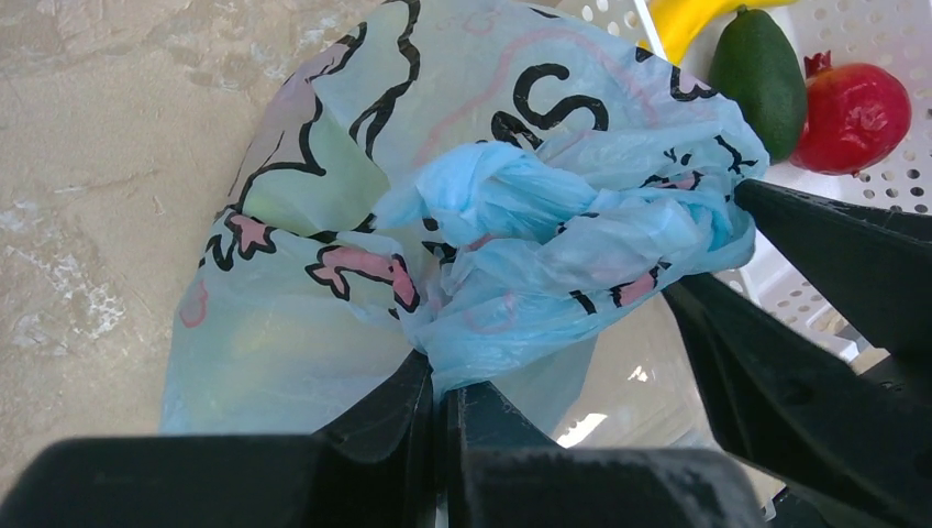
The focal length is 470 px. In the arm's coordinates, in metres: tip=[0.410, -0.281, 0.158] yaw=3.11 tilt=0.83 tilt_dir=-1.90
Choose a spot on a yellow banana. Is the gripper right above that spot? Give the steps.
Yellow banana: pixel (680, 32)
Spot straight below the gripper: (384, 293)
Offset right in the image: about 0.173 m
Offset up in the image: about 0.161 m
Image right, in the arm's axes = (cos(yaw), sin(yaw)) = (cos(3.11), sin(3.11)) = (-1.000, 0.032)
Image up, in the arm's axes = (-sin(yaw), cos(yaw)) = (-0.032, -1.000)
Move = offset right * image right + offset up * image up = 0.173 * (-1.000, 0.032) + 0.161 * (-0.032, -1.000) = (-0.178, -0.155) m
Target = tip + move = (0.410, -0.281) + (-0.178, -0.155) = (0.232, -0.436) m
Length of the move = sqrt((-0.178)^2 + (-0.155)^2) = 0.236 m
Lined up (within 0.02 m)? 0.236 >= 0.02, so no
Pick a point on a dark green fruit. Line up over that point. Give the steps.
Dark green fruit: pixel (755, 76)
Spot straight below the gripper: (384, 293)
Offset right in the image: about 0.223 m
Offset up in the image: about 0.137 m
Image right, in the arm's axes = (cos(yaw), sin(yaw)) = (cos(3.11), sin(3.11)) = (-1.000, 0.032)
Image up, in the arm's axes = (-sin(yaw), cos(yaw)) = (-0.032, -1.000)
Move = offset right * image right + offset up * image up = 0.223 * (-1.000, 0.032) + 0.137 * (-0.032, -1.000) = (-0.227, -0.130) m
Target = tip + move = (0.410, -0.281) + (-0.227, -0.130) = (0.183, -0.411) m
Length of the move = sqrt((-0.227)^2 + (-0.130)^2) = 0.262 m
Lined up before moving (within 0.02 m)? 0.262 >= 0.02, so no
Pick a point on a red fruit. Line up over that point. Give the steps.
Red fruit: pixel (855, 129)
Spot straight below the gripper: (384, 293)
Offset right in the image: about 0.297 m
Offset up in the image: about 0.108 m
Image right, in the arm's axes = (cos(yaw), sin(yaw)) = (cos(3.11), sin(3.11)) = (-1.000, 0.032)
Image up, in the arm's axes = (-sin(yaw), cos(yaw)) = (-0.032, -1.000)
Move = offset right * image right + offset up * image up = 0.297 * (-1.000, 0.032) + 0.108 * (-0.032, -1.000) = (-0.300, -0.098) m
Target = tip + move = (0.410, -0.281) + (-0.300, -0.098) = (0.110, -0.379) m
Length of the move = sqrt((-0.300)^2 + (-0.098)^2) = 0.316 m
Lined up before moving (within 0.02 m)? 0.316 >= 0.02, so no
